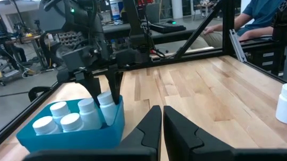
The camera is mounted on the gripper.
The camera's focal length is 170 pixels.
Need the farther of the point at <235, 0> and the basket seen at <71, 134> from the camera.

The farther one is the point at <235, 0>.

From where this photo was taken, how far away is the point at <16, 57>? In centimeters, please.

Somewhere near 363.8 cm.

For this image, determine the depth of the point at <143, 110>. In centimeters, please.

Roughly 44.3 cm from the viewpoint.

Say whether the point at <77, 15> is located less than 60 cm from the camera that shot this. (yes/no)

yes

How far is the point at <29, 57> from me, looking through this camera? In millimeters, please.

About 3863 mm.

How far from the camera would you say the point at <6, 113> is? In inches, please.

About 92.2 in.

